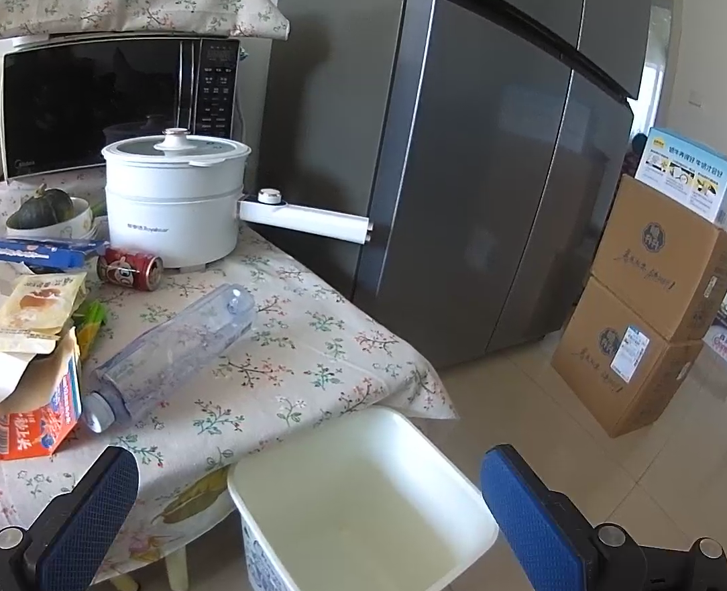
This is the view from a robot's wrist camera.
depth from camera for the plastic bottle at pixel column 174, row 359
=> The plastic bottle at pixel column 174, row 359 sits about 365 mm away.
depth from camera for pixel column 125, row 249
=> Pixel column 125, row 249 sits about 507 mm away.
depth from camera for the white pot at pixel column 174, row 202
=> The white pot at pixel column 174, row 202 sits about 514 mm away.
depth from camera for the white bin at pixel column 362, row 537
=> The white bin at pixel column 362, row 537 sits about 511 mm away.
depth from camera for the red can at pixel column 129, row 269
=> The red can at pixel column 129, row 269 sits about 488 mm away.
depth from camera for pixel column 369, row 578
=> Pixel column 369, row 578 sits about 473 mm away.
